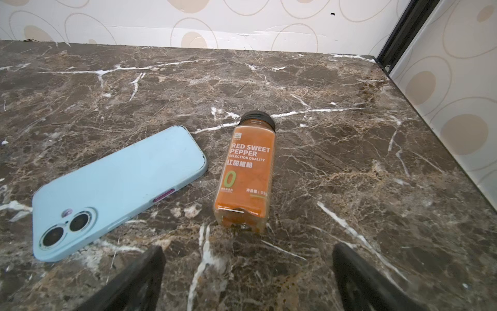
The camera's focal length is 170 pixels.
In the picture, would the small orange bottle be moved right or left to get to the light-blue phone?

Left.

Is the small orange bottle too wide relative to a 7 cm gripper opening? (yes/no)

No.

